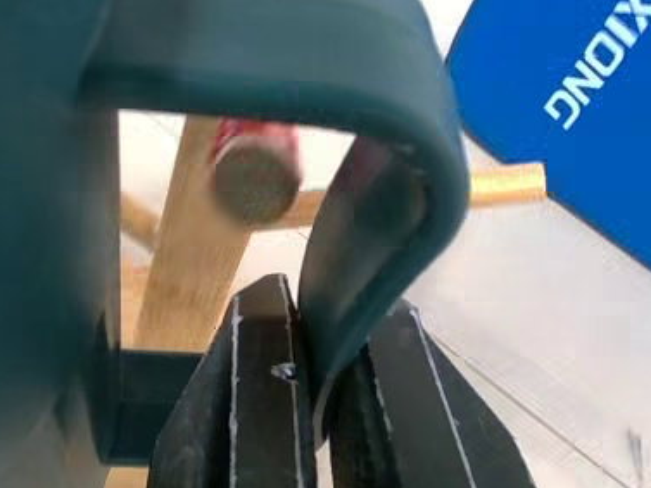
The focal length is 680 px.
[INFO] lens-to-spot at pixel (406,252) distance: 2.5in
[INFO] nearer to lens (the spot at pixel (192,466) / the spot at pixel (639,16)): The spot at pixel (192,466)
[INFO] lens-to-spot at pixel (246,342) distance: 2.9in
